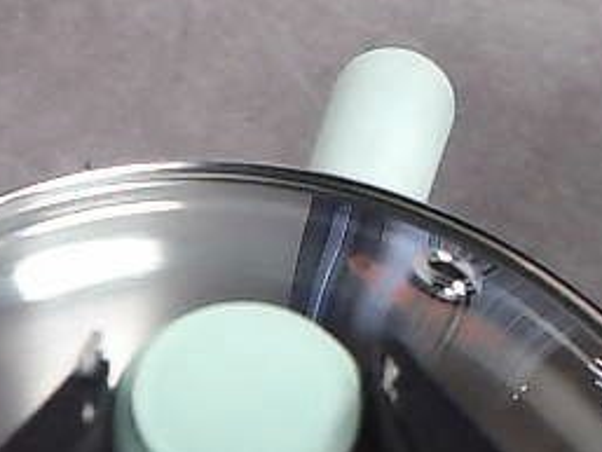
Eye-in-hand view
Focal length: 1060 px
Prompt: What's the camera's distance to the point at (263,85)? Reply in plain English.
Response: It's about 17.4 in away.

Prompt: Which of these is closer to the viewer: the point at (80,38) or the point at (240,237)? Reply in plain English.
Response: The point at (240,237) is the nearer one.

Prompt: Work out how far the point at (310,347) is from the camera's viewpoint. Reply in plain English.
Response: Roughly 4.8 in from the viewpoint.

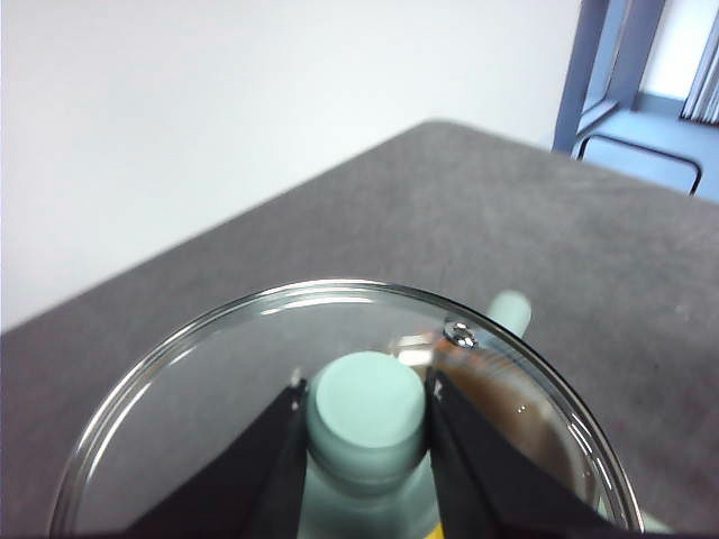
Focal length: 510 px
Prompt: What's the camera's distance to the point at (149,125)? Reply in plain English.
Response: It's about 22.7 in away.

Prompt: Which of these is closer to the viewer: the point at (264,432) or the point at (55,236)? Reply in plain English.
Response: The point at (264,432) is the nearer one.

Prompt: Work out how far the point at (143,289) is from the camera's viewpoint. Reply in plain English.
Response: Roughly 23.4 in from the viewpoint.

